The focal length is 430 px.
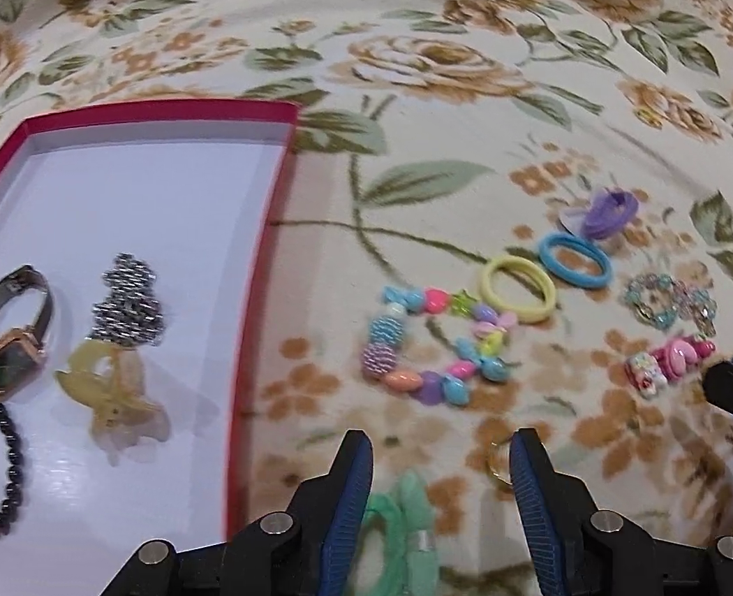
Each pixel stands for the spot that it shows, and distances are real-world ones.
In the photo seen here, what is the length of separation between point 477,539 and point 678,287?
189 millimetres

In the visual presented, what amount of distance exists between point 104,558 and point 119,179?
0.200 meters

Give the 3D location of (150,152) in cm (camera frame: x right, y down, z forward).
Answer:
(-13.8, -9.1, 23.6)

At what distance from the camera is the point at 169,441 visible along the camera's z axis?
5.85 inches

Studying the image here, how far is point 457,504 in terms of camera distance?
0.137m

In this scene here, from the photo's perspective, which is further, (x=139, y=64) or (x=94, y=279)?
(x=139, y=64)

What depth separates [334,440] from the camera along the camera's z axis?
0.151 meters

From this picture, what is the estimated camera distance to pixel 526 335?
0.593 feet

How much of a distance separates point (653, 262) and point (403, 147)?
16.9 centimetres

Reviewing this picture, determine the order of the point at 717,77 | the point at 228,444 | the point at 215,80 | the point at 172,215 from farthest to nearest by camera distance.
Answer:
the point at 717,77 → the point at 215,80 → the point at 172,215 → the point at 228,444

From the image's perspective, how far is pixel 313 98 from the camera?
0.283m

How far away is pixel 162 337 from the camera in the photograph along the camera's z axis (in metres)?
0.173

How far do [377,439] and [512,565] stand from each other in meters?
0.067

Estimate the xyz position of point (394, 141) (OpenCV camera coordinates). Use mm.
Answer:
(15, -99, 260)

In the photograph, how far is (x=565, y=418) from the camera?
15.5cm

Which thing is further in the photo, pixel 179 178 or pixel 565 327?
pixel 179 178

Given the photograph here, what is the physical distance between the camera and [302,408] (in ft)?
0.520
